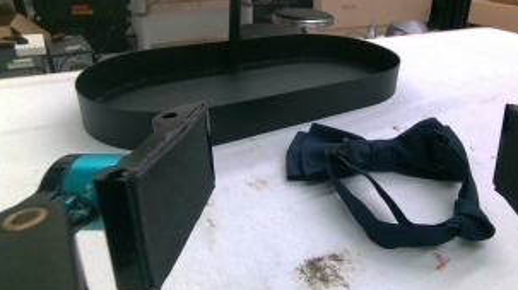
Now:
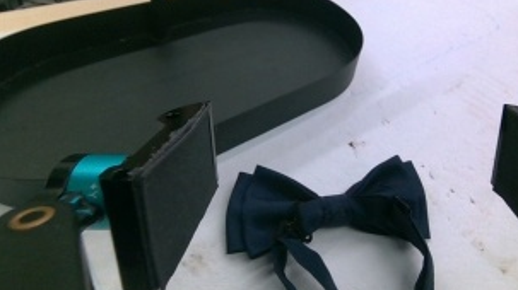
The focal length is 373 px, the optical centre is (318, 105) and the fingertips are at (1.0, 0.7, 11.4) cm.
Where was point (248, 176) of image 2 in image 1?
[305, 133]
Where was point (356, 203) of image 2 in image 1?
[400, 144]
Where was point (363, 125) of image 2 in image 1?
[405, 117]
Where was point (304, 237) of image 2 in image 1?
[355, 163]
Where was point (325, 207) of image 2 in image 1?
[373, 145]
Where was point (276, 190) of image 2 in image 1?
[329, 138]
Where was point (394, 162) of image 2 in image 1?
[433, 122]
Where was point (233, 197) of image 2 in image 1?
[293, 143]
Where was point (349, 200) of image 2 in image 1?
[394, 141]
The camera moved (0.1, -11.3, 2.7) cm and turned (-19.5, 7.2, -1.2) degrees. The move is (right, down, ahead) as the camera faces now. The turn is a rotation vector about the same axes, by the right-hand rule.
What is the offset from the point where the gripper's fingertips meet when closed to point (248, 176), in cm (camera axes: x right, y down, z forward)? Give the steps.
Same point in image 1: (305, 133)
Lens distortion: small
With the camera's turn undone = (305, 133) rotated by (19.5, -7.2, 1.2) degrees = (257, 2)
Parallax in y = 2 - 176 = -174 px
Pixels from centre = 2 - 105 = -103 px
Depth = (focal length * move down - pixels from centre * move ahead) / parallax = (373 * (-11.3) - (-103) * 2.7) / (-174) = (-4214.9 - (-278.1)) / (-174) = -3936.8 / (-174) = 22.6 cm
Right of the camera = (x - centre x) * depth / focal length = (248 - 318) * 22.6 / 373 = -4.2 cm
Down from the camera = (y - centre y) * depth / focal length = (176 - 105) * 22.6 / 373 = 4.3 cm
From the fingertips = (right, down, depth) - fingertips = (-4.2, 4.3, 22.6) - (1.0, 0.7, 11.4) = (-5.2, 3.6, 11.2) cm
Between the fingers? no
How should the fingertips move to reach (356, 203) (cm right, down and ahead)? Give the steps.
Same point in image 1: (400, 144)
Lens distortion: small
With the camera's turn undone = (400, 144) rotated by (19.5, -7.2, 1.2) degrees = (353, 17)
Parallax in y = 17 - 203 = -186 px
Pixels from centre = 17 - 105 = -88 px
Depth = (focal length * move down - pixels from centre * move ahead) / parallax = (373 * (-11.3) - (-88) * 2.7) / (-186) = (-4214.9 - (-237.6)) / (-186) = -3977.3 / (-186) = 21.4 cm
Right of the camera = (x - centre x) * depth / focal length = (356 - 318) * 21.4 / 373 = 2.2 cm
Down from the camera = (y - centre y) * depth / focal length = (203 - 105) * 21.4 / 373 = 5.6 cm
From the fingertips = (right, down, depth) - fingertips = (2.2, 5.6, 21.4) - (1.0, 0.7, 11.4) = (1.2, 4.9, 10.0) cm
Between the fingers? no
